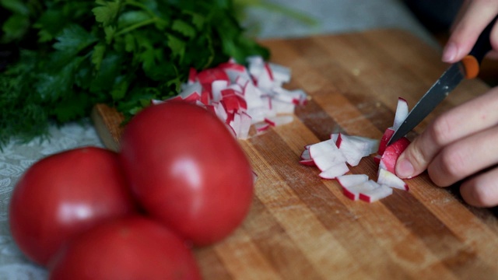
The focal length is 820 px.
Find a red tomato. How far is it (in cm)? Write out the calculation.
Position in the image: (187, 170)
Endpoints: (141, 111), (233, 229)
Span in pixels = √((233 - 141)² + (229 - 111)²) = 150 px
True span ≈ 7.5 cm
Depth = focal length × true span / span in pixels = 820 × 7.5 / 150 = 41.0 cm
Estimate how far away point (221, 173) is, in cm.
40.9
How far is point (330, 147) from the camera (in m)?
0.507
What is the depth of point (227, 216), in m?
0.416
